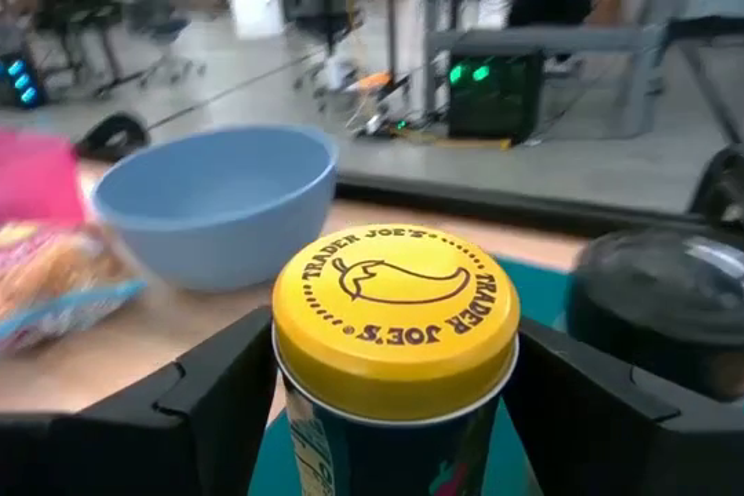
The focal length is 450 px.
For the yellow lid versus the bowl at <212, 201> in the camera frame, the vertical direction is down.
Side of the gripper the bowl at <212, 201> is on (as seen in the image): left
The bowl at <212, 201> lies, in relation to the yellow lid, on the left side of it in the image.
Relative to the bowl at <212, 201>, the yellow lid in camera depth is closer.
